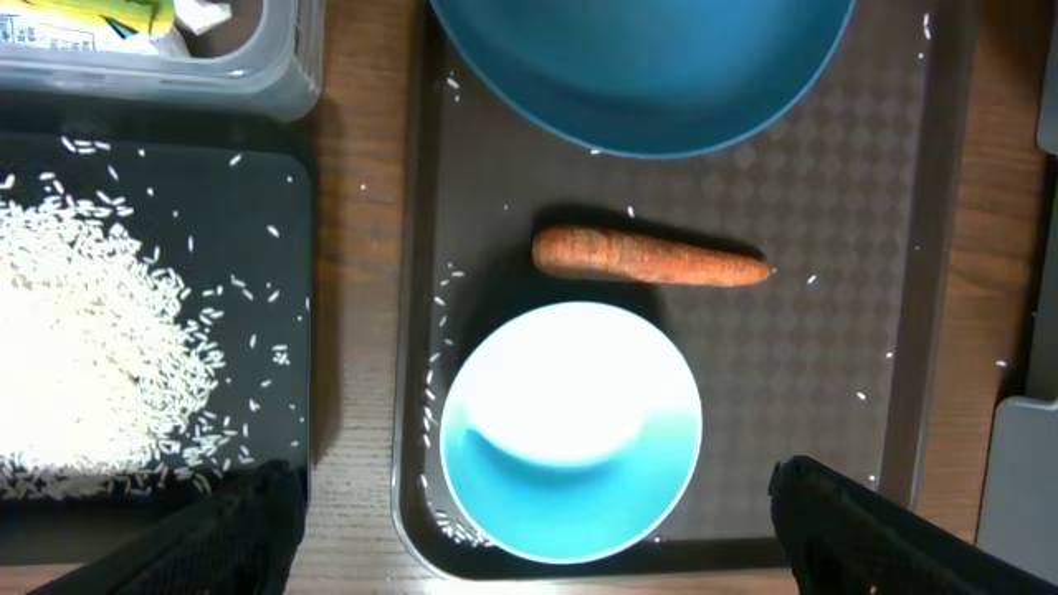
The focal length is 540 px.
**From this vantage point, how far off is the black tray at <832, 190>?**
11.8 inches

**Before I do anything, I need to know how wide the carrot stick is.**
0.8 inches

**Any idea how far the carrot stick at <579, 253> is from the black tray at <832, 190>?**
6.3 inches

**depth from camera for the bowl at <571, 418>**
11.1 inches

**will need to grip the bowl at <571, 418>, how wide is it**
4.7 inches

